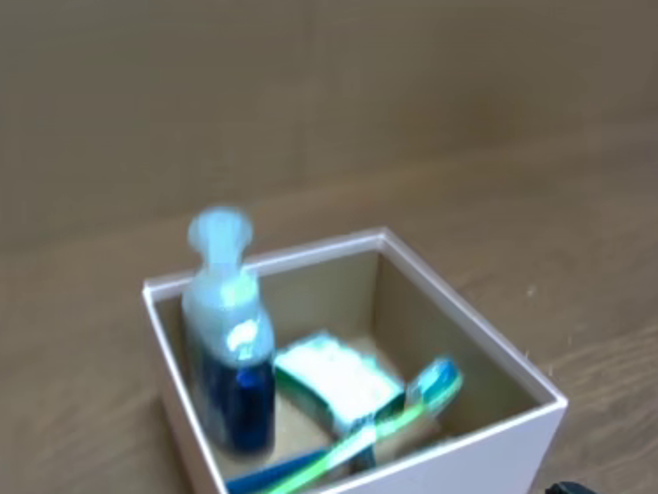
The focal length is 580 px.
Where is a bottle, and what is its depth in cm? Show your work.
Location: (230, 332)
Edges: (186, 335), (270, 328)
Size in pixels = sqrt((270 - 186)**2 + (335 - 328)**2) = 84 px
Actual size ~ 5.2 cm
Depth = focal length * actual size / size in pixels = 580 * 5.2 / 84 = 35.9 cm
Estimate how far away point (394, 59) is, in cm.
66.8
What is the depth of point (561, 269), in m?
0.56
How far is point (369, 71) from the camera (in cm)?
66.4
